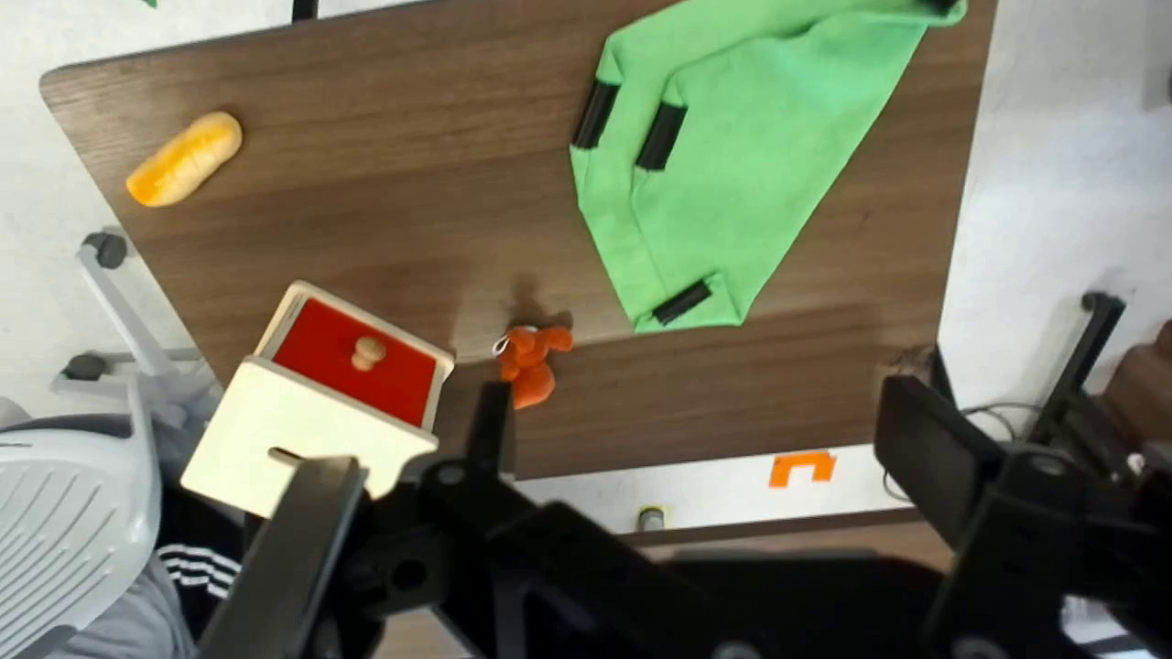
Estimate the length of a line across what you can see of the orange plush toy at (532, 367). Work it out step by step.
Physical span ≈ 6.4 cm
Edges: (532, 328), (532, 405)
Span in pixels = 405 - 328 = 77 px
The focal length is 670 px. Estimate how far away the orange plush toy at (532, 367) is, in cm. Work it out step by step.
Distance from the camera = focal length * physical span / span in pixels = 670 * 6.4 / 77 = 55.7 cm
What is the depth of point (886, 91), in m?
0.428
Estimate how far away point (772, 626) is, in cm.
7.8
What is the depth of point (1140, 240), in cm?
121.7
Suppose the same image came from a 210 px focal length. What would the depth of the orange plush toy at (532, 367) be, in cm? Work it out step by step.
Distance from the camera = focal length * physical span / span in pixels = 210 * 6.4 / 77 = 17.5 cm
